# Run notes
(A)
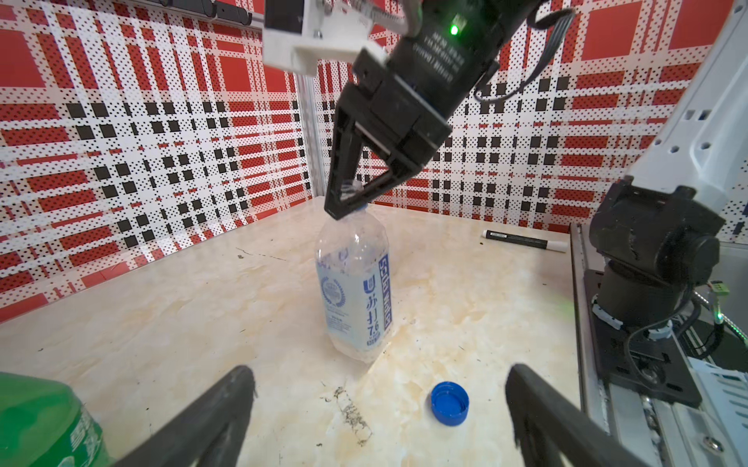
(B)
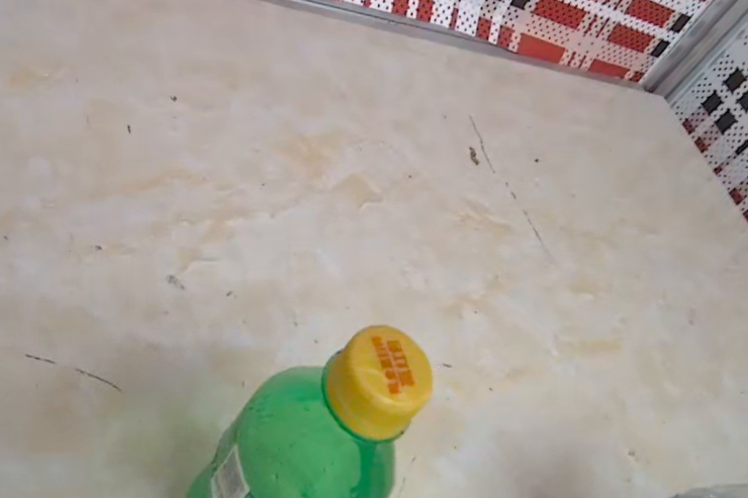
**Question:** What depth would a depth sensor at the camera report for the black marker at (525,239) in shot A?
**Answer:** It's roughly 49.9 centimetres from the lens.

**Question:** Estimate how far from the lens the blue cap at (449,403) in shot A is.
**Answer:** Close to 24.0 centimetres.

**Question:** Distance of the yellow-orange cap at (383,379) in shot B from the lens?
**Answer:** I'd estimate 20.4 centimetres.

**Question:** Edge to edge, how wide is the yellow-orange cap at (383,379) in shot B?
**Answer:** Looks like 2.8 centimetres.

